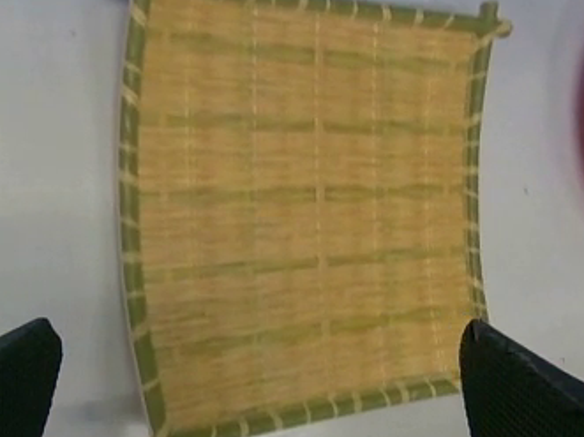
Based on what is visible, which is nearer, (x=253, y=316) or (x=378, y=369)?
(x=253, y=316)

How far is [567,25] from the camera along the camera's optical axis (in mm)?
458

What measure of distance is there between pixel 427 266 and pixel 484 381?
0.863ft

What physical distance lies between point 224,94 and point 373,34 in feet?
0.31

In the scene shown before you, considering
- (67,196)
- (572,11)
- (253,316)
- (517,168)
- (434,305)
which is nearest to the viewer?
(67,196)

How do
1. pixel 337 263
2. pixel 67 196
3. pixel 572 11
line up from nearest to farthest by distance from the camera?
pixel 67 196 < pixel 337 263 < pixel 572 11

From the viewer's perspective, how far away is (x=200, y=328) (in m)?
0.31

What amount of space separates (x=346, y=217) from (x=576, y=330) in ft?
0.67

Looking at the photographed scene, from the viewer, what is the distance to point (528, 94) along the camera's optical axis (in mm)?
438

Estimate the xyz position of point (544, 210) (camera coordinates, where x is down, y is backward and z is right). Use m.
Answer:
(-0.005, -0.445, 0.161)

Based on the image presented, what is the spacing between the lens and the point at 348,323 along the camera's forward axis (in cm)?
35.8

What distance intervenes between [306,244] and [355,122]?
69 mm

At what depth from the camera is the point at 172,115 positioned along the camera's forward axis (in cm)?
30.6

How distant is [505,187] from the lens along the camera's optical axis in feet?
1.40

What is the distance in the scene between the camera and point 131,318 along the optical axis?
0.29 m

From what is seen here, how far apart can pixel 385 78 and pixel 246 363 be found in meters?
0.17

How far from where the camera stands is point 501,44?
42.5 centimetres

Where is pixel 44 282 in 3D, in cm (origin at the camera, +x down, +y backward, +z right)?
(2.6, -28.1, -10.1)

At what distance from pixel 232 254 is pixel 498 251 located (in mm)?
183

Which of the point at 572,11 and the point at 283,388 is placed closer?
the point at 283,388

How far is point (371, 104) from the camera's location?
367 mm

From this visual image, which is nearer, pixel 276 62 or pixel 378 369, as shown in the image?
pixel 276 62

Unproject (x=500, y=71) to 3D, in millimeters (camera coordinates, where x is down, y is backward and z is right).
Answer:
(-89, -424, 126)
